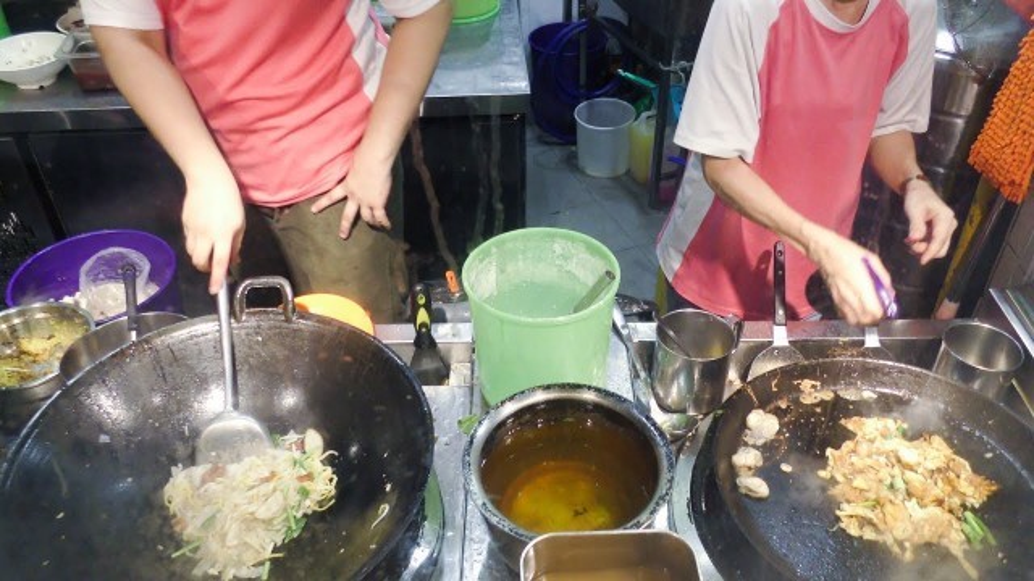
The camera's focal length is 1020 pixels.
<question>Along the viewing direction, how far away is the green plastic bucket?
1. 228 centimetres 2. 149 centimetres</question>
<answer>2. 149 centimetres</answer>
<question>Is it pixel (941, 125) or the steel bowl located at (542, 422) that's closer to the camera?
1. pixel (941, 125) 2. the steel bowl located at (542, 422)</question>
<answer>2. the steel bowl located at (542, 422)</answer>
<question>The metal cup located at (693, 363) — depth?
1. 73 centimetres 2. 36 centimetres 3. 148 centimetres</question>
<answer>3. 148 centimetres</answer>
